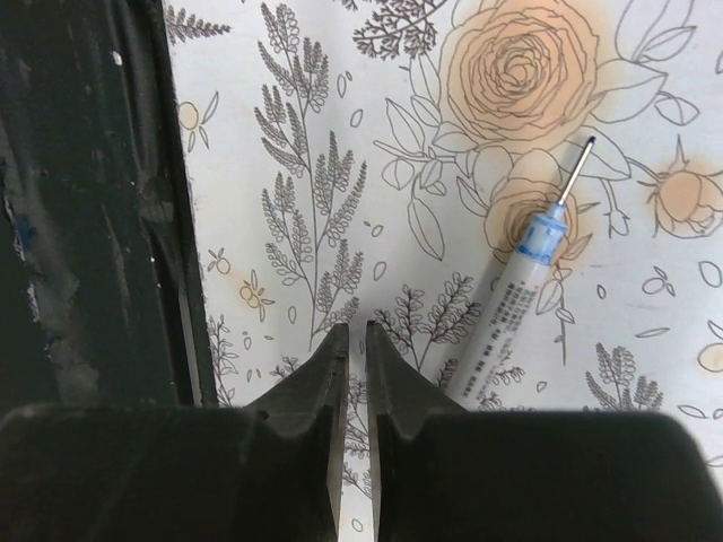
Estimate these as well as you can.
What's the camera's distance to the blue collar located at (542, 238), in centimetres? around 12.4 cm
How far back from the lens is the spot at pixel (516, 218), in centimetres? around 12.9 cm
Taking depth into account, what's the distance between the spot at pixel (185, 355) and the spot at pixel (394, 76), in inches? around 5.2 in
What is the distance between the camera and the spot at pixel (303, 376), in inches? around 4.0 in
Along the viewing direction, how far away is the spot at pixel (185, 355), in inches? around 7.1 in
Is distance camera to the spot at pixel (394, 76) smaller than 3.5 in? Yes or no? no
